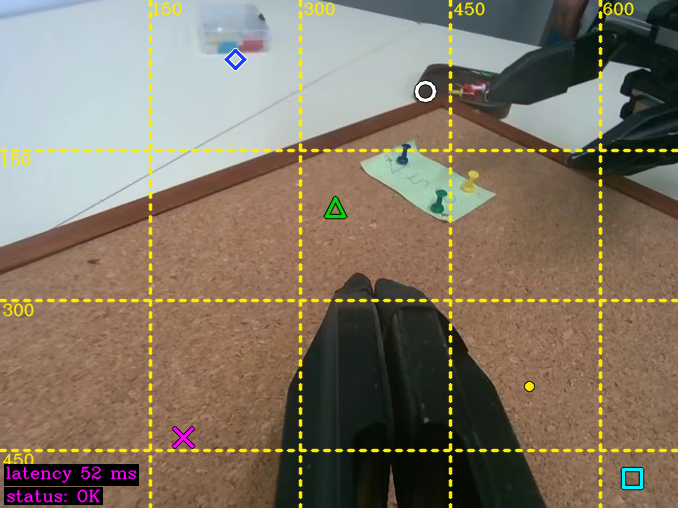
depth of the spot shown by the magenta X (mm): 144
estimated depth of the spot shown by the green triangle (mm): 244
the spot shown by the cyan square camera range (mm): 144
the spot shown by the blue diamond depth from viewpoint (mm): 430
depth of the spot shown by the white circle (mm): 385
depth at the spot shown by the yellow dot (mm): 167
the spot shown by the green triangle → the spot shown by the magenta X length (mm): 145
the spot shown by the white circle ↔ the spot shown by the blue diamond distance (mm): 199
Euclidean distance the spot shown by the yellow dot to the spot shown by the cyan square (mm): 43
